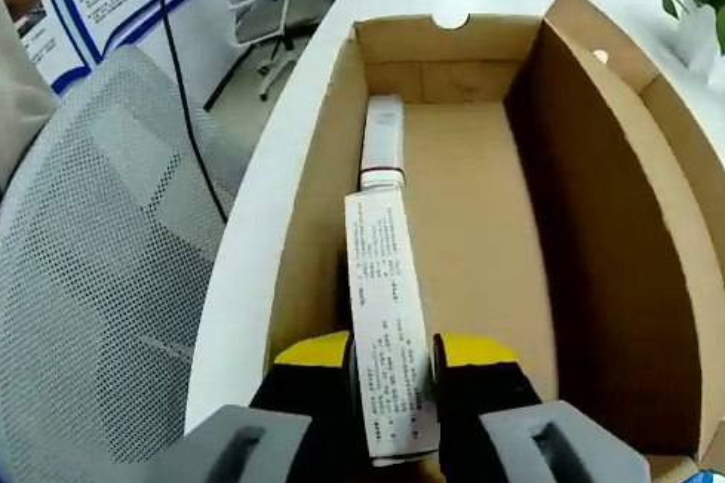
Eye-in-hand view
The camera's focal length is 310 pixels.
The white carton located at (395,366) measures 26 millimeters across.
The cardboard shoe box located at (581,236) has a depth from the camera of 161 millimeters.
